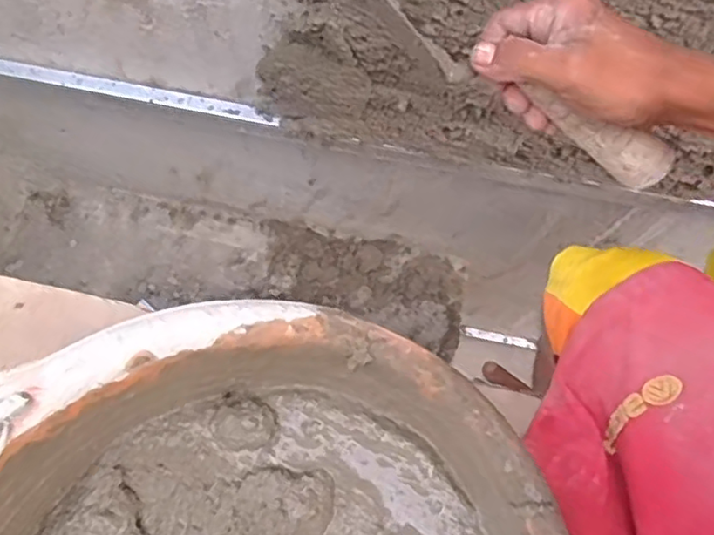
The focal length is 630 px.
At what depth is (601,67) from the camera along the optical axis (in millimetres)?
346

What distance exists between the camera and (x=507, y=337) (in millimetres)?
1462

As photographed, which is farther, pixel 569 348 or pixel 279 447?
pixel 569 348

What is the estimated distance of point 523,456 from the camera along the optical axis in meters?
0.247

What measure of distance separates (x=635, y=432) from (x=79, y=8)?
1.939ft

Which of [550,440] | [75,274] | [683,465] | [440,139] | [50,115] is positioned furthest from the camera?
[75,274]

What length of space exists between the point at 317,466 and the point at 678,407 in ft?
0.728

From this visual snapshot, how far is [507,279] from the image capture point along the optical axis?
112.3 cm

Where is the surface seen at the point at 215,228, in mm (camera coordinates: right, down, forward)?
(-240, -66, 1057)

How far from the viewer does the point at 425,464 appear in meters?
0.268

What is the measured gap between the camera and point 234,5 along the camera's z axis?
55.2cm

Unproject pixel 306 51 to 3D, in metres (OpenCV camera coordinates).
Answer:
(-0.048, -0.202, 0.588)

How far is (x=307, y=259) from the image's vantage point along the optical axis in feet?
3.442

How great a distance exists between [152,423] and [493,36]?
0.954ft

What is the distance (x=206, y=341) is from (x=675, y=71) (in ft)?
0.949

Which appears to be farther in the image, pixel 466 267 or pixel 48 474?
pixel 466 267

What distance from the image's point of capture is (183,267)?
103.1cm

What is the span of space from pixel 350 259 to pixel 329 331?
802 mm

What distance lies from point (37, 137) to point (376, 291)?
575mm

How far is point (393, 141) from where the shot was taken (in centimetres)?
69.8

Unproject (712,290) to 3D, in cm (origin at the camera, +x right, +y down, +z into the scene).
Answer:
(22.6, 1.5, 41.4)

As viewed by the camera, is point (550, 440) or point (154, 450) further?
point (550, 440)

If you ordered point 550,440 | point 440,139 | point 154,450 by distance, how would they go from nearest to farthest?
point 154,450 → point 550,440 → point 440,139
